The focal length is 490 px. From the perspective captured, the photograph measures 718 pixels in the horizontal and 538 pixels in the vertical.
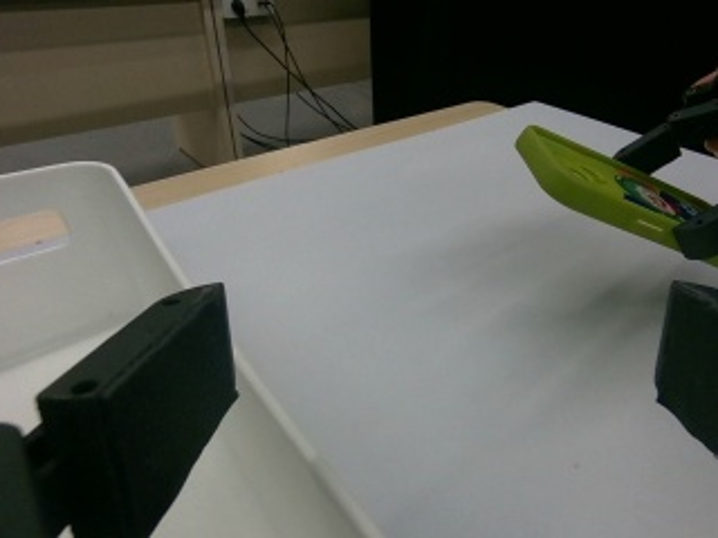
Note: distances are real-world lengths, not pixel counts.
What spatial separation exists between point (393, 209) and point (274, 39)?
1.45 metres

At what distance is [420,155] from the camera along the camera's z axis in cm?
52.2

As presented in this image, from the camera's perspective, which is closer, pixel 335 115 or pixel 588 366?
pixel 588 366

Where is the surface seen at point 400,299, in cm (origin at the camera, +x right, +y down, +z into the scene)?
(2.9, 2.0, 32.6)

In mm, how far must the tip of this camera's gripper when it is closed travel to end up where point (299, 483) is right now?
68

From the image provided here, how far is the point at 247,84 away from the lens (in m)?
1.71

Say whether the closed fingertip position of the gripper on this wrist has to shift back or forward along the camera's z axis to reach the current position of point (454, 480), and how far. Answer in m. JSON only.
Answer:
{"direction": "forward", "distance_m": 0.104}

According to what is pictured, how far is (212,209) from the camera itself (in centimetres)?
43.0

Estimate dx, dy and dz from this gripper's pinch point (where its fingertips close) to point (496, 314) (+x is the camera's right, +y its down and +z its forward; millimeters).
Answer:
(71, 22, 201)

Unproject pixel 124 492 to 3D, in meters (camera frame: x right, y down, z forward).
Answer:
(-0.031, 0.029, 0.067)

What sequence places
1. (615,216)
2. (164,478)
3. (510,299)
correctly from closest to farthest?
(164,478) → (615,216) → (510,299)

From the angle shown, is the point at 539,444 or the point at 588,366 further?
the point at 588,366

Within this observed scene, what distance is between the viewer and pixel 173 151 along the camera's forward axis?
2250mm

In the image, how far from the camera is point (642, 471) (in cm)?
21.6

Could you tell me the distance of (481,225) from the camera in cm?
41.2

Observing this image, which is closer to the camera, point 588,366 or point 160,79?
point 588,366

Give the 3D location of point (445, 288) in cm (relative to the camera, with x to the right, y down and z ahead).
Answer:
(6.1, 1.3, 33.7)

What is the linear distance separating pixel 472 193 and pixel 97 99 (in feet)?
4.77

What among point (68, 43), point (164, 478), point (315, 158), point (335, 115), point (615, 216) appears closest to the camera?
point (164, 478)

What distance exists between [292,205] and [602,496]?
32.3 centimetres

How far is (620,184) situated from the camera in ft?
0.85

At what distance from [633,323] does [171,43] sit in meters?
1.61

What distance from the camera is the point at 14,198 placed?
0.828ft

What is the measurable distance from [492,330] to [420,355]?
52 millimetres

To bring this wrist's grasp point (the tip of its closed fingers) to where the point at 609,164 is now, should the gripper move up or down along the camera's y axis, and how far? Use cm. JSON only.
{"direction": "up", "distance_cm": 7.1}

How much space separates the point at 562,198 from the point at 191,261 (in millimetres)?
261

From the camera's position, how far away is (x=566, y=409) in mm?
248
